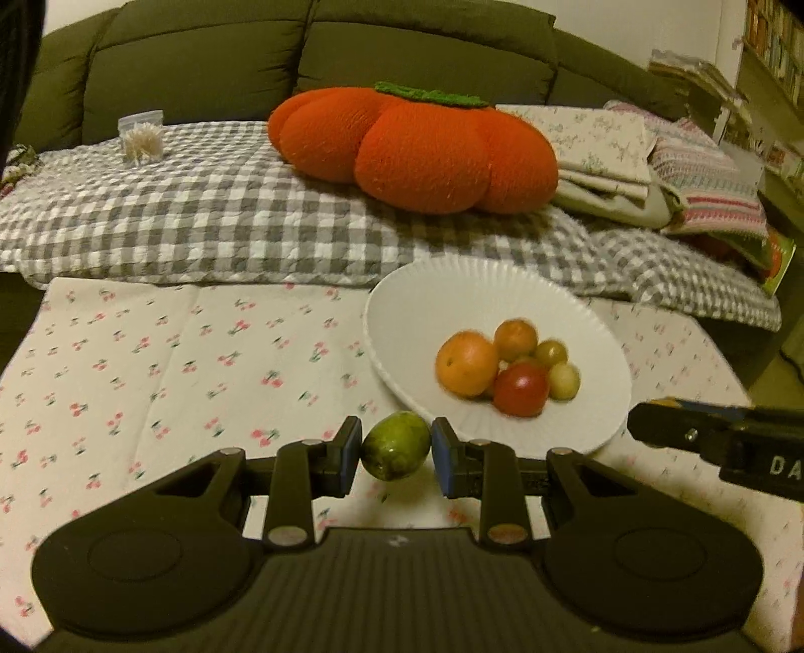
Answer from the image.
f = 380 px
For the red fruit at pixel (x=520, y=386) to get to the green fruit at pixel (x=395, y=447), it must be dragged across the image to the left.
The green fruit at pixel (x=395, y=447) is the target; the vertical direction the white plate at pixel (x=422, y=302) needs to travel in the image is down.
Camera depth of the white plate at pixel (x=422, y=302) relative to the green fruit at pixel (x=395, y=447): farther.
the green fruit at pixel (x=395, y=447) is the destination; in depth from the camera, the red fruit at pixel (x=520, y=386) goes closer
